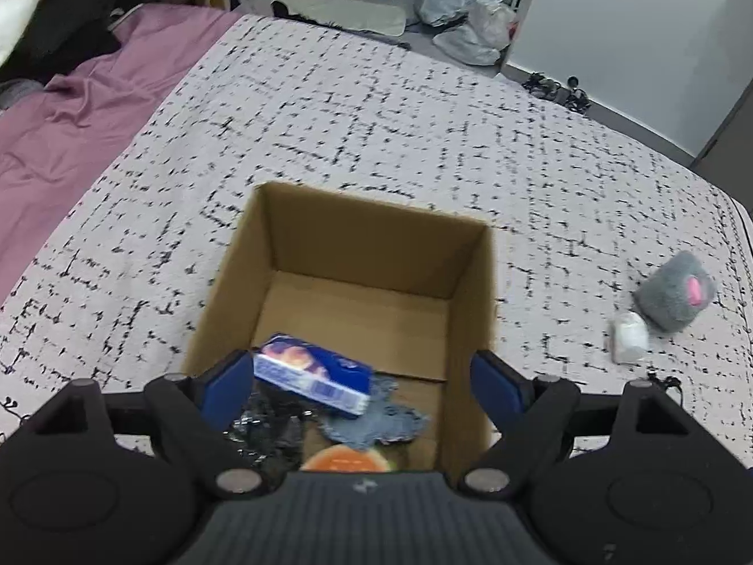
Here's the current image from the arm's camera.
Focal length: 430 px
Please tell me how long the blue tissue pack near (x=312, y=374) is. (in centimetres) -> 7.0 cm
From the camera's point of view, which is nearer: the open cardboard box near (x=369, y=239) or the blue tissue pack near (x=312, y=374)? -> The blue tissue pack
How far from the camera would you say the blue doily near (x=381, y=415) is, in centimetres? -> 24.6 cm
